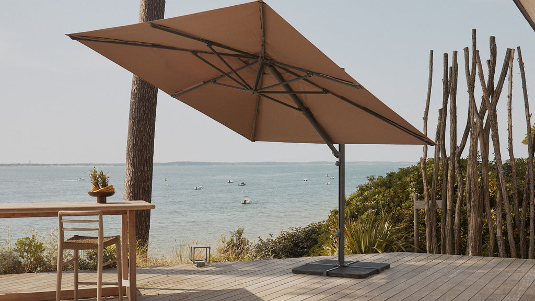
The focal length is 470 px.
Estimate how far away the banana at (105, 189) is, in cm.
386.5
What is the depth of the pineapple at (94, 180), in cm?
402.0
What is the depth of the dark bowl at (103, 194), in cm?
385.7
